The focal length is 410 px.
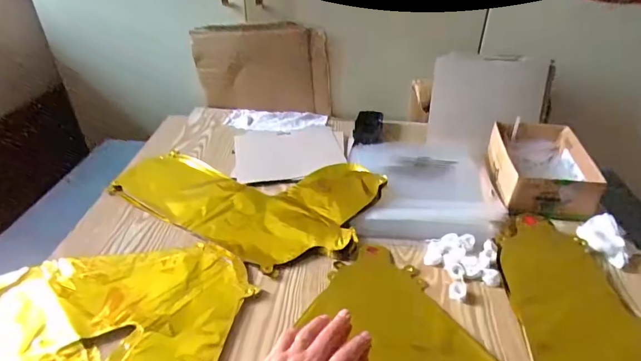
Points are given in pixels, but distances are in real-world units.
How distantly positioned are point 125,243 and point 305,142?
1.226 ft

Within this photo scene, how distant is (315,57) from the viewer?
0.88m

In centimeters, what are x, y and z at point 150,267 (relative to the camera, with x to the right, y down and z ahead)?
(-21.9, 11.2, 52.8)

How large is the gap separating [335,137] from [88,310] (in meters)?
0.51

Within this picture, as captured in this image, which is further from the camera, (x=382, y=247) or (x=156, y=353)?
(x=382, y=247)

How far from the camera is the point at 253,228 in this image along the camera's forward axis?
1.944 ft

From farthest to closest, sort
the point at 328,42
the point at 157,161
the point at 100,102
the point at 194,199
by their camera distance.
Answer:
the point at 100,102 > the point at 328,42 > the point at 157,161 > the point at 194,199

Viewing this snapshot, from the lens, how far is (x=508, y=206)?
62.2 cm

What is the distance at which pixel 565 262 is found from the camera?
1.791 feet

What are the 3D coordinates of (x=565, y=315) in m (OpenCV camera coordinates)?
(0.295, 0.163, 0.493)

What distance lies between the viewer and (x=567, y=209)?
23.85 inches

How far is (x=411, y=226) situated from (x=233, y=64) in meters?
0.57

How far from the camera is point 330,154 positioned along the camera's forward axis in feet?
2.52

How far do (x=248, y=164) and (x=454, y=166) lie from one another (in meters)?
0.38

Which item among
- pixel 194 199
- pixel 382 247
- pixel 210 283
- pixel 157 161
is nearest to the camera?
pixel 210 283

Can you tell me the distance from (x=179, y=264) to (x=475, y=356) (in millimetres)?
367

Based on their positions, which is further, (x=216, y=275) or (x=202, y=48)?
(x=202, y=48)

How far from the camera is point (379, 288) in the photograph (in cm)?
51.1

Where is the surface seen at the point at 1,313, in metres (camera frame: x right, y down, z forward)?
(-0.353, 0.148, 0.453)

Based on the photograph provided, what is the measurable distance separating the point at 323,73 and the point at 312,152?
0.22m

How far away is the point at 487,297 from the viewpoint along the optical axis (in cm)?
50.0

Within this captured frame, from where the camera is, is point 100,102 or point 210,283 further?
point 100,102

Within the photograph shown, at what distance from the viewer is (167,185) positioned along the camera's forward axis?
0.67 m
